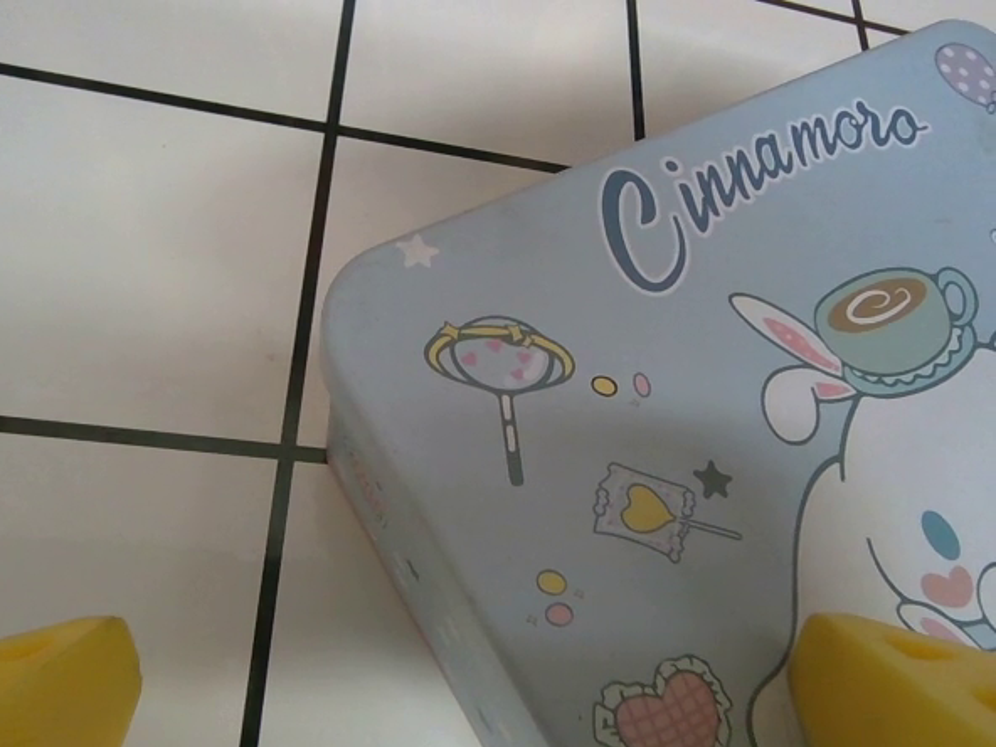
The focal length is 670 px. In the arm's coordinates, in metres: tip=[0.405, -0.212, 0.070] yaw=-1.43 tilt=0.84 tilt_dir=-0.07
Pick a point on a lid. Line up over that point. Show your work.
Lid: at (626, 438)
Going straight down, the gripper lands at: (464, 649)
Offset right in the image ≈ 0.022 m
Offset up in the image ≈ 0.029 m
Image right, in the arm's axes = (cos(yaw), sin(yaw)) = (cos(-1.43), sin(-1.43)) = (0.140, -0.990)
Image up, in the arm's axes = (-sin(yaw), cos(yaw)) = (0.990, 0.140)
Move = offset right * image right + offset up * image up = 0.022 * (0.140, -0.990) + 0.029 * (0.990, 0.140) = (0.032, -0.018) m
Target = tip + move = (0.405, -0.212) + (0.032, -0.018) = (0.437, -0.230) m
Length of the move = sqrt(0.032^2 + (-0.018)^2) = 0.037 m
Lined up before moving (within 0.02 m)? 0.037 >= 0.02, so no
